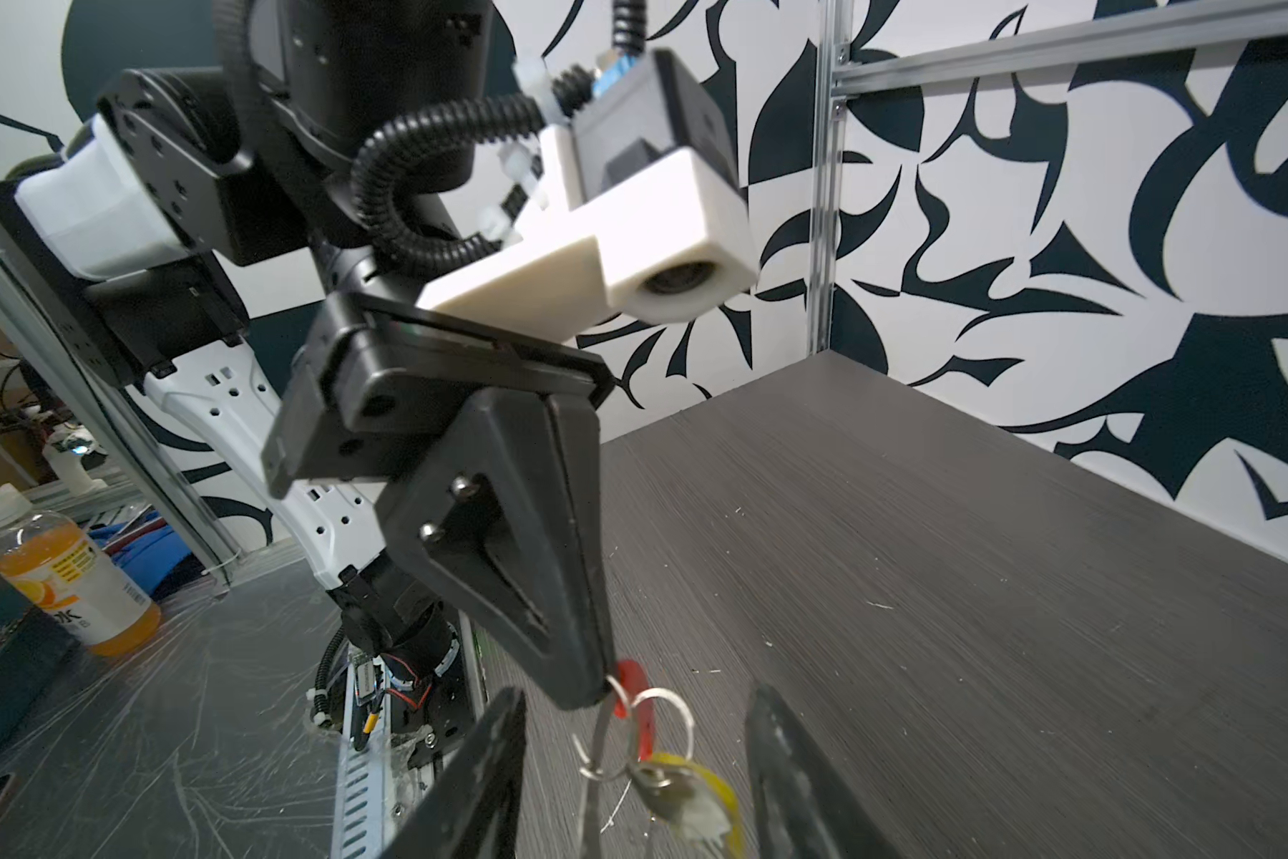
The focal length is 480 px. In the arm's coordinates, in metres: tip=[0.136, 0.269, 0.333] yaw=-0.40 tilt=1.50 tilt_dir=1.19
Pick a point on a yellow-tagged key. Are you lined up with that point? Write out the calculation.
Yellow-tagged key: at (690, 788)
Going straight down, the gripper lands at: (659, 806)
Gap right in the image ≈ 0.009 m
Gap up in the image ≈ 0.000 m
Image right, in the arm's axes = (cos(yaw), sin(yaw)) = (cos(-0.40), sin(-0.40)) = (0.921, -0.389)
Image up, in the arm's axes = (-sin(yaw), cos(yaw)) = (0.389, 0.921)
Move = gap right × image right + gap up × image up = 0.009 × (0.921, -0.389) + 0.000 × (0.389, 0.921) = (0.008, -0.004) m
New position = tip + move = (0.136, 0.269) + (0.008, -0.004) = (0.144, 0.265) m
Distance to move = √(0.008² + (-0.004)²) = 0.009 m
Lined up (within 0.02 m)? 0.009 < 0.02, so yes
